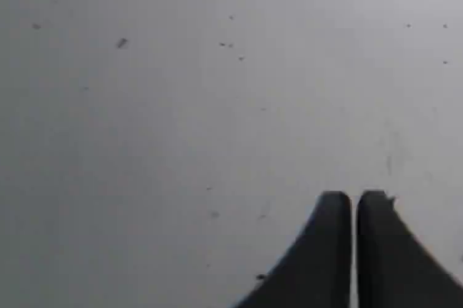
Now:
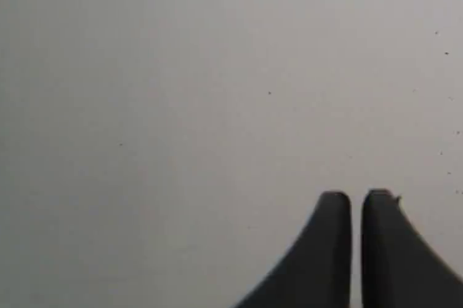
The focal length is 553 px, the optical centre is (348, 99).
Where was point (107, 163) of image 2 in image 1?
out of view
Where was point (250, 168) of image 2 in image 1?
out of view
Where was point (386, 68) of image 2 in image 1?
[137, 216]
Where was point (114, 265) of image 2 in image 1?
out of view
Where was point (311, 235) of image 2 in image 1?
on the gripper
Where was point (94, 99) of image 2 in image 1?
out of view
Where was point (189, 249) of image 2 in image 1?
out of view
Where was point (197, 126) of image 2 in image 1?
out of view
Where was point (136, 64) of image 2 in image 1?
out of view
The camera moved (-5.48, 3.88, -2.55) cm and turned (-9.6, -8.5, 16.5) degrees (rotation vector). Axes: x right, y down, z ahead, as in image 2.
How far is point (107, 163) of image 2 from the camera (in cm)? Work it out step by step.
Same point in image 1: out of view, so can't triangulate
Depth ≈ 24.5 cm
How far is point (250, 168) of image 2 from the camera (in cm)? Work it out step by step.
Same point in image 1: out of view, so can't triangulate
Depth ≈ 25.2 cm
